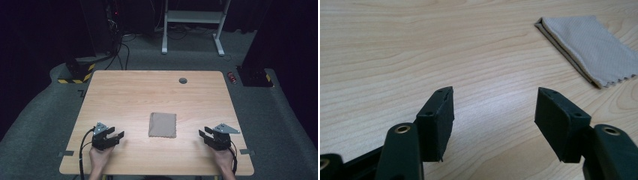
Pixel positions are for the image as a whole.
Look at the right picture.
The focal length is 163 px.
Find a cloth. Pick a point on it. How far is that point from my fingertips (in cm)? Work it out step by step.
Where the fingertips would meet: at (492, 100), depth: about 11.4 cm
Cloth: at (592, 46), depth: about 22.7 cm
Ahead = object depth - fingertip depth = 22.7 - 11.4 = 11.3 cm
Right of the fingertips: about 15.0 cm
Down from the fingertips: about -6.8 cm
Straight-line distance = sqrt(ahead^2 + right^2 + down^2) = sqrt(11.3^2 + 15.0^2 + (-6.8)^2) = 20.0 cm
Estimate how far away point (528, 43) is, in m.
0.20
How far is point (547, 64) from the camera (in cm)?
18.8
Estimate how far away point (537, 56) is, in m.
0.19
